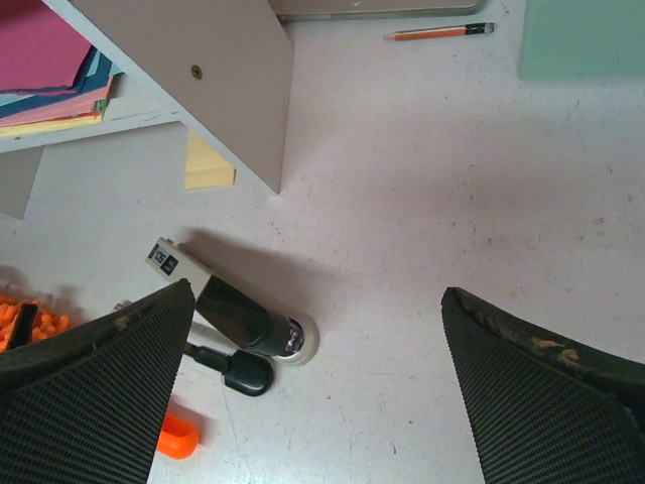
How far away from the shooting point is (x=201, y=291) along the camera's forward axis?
26.5 centimetres

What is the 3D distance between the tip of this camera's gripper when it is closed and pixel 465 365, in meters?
0.056

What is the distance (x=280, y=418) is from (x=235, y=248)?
136mm

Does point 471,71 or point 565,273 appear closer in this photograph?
point 565,273

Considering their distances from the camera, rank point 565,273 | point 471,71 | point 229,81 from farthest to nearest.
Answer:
point 471,71, point 229,81, point 565,273

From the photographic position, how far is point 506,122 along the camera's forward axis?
27.8 centimetres

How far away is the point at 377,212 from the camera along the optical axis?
0.293m

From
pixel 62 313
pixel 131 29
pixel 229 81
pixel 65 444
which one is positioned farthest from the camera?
pixel 62 313

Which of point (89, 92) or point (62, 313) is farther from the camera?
point (62, 313)

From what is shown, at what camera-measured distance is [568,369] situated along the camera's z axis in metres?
0.076

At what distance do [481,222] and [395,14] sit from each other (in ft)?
0.640

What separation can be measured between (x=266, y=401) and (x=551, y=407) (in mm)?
231

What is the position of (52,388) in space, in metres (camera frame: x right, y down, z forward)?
(-0.050, 0.026, 0.073)

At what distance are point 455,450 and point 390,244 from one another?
134 mm

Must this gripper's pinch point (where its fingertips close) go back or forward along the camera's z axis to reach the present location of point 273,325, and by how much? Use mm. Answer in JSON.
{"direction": "forward", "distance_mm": 86}

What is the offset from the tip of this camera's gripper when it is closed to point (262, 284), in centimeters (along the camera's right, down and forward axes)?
(-4.4, 1.2, 15.9)

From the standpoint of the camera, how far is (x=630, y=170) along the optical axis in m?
0.242

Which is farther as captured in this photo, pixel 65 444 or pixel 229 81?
pixel 229 81

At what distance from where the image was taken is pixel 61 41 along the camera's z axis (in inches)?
10.22

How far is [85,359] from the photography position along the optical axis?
8.3cm

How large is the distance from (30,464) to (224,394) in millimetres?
234

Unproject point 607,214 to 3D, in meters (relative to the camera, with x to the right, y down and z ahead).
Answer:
(0.173, -0.019, 0.239)

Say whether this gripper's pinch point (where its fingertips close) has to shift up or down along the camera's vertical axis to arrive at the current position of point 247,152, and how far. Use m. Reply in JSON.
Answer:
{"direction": "up", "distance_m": 0.084}

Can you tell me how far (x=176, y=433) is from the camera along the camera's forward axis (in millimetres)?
275

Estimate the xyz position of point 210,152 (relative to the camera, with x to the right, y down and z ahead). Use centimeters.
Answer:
(-10.1, -8.5, 36.1)

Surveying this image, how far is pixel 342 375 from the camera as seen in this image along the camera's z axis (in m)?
0.267

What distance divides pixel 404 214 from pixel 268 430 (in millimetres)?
178
